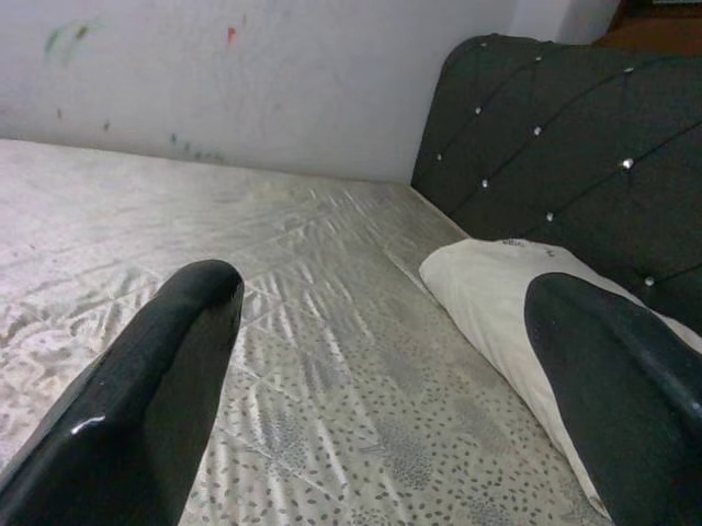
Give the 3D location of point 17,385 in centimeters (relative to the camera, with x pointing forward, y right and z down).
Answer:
(53.7, -41.0, 15.3)

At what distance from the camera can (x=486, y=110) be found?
130.2 centimetres

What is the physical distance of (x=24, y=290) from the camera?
0.692 m

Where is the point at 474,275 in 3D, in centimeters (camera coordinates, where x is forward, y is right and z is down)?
(88.6, 23.7, 3.1)

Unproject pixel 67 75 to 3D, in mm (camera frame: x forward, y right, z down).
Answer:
(1229, -796, -511)

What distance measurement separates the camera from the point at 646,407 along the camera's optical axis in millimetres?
66

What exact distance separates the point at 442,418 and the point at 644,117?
2.373 ft

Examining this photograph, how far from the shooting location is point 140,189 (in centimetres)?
113.2

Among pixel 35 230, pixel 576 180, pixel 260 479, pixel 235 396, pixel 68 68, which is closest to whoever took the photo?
pixel 260 479

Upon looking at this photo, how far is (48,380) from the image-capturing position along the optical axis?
55.2cm

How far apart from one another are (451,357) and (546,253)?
312 millimetres

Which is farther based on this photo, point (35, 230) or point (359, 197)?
point (359, 197)

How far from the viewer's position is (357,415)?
2.012 feet

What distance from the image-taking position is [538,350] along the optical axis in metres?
0.101

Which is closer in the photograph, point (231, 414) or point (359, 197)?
point (231, 414)

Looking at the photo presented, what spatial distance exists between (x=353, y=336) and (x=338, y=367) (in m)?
0.093

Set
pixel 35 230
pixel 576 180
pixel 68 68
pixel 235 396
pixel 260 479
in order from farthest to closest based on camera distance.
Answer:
pixel 68 68, pixel 576 180, pixel 35 230, pixel 235 396, pixel 260 479

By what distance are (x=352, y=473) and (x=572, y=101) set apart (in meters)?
0.955

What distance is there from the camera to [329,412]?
60.8 centimetres

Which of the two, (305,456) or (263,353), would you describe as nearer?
(305,456)

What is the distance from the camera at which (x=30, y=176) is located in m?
1.047

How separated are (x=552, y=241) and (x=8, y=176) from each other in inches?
50.49

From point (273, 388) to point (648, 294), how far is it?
2.405ft
